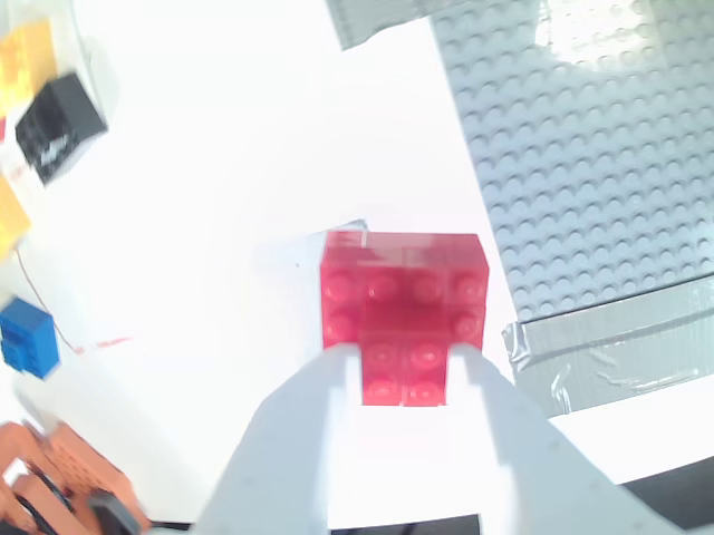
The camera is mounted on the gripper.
The surface at (675, 35) nearer to the lens than the surface at (10, 360)?
A. Yes
B. No
Answer: A
From the camera, how far is the surface at (280, 359)?
A. 6 centimeters
B. 16 centimeters
C. 10 centimeters
D. 25 centimeters
Answer: D
I want to know how far the surface at (49, 375) is from the camera.
A. 29 centimeters
B. 69 centimeters
C. 105 centimeters
D. 45 centimeters
Answer: A
Checking: how far is the surface at (528, 320) from my camera right now?
A. 32 centimeters
B. 47 centimeters
C. 22 centimeters
Answer: C
Find the distance between the surface at (190, 297) and the camera.
A. 12 centimeters
B. 3 centimeters
C. 6 centimeters
D. 25 centimeters
Answer: D
is the surface at (160, 158) closer than 12 centimeters to the camera
A. No
B. Yes
Answer: A
